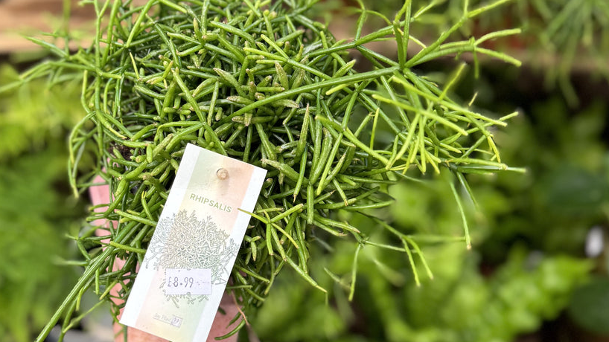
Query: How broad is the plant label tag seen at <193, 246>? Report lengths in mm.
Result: 47 mm
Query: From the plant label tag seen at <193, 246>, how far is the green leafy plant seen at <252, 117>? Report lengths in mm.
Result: 83 mm
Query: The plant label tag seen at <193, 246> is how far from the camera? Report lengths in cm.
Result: 50.0 cm
